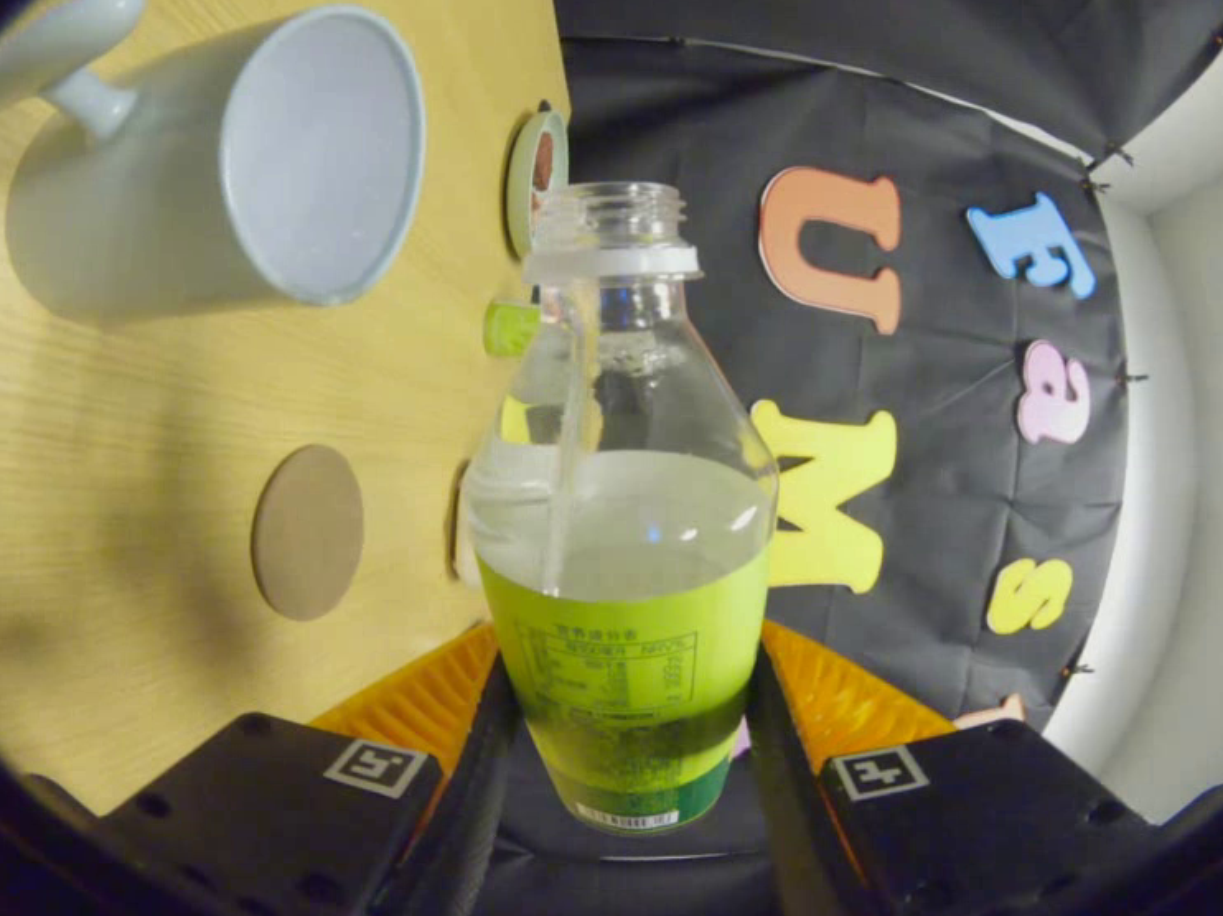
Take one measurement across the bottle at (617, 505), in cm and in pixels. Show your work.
True size ~ 5.9 cm
Edges: (464, 485), (773, 527)
Size in pixels = sqrt((773 - 464)**2 + (527 - 485)**2) = 312 px
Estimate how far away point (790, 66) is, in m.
0.773
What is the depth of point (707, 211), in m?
0.780
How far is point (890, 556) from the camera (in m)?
0.817
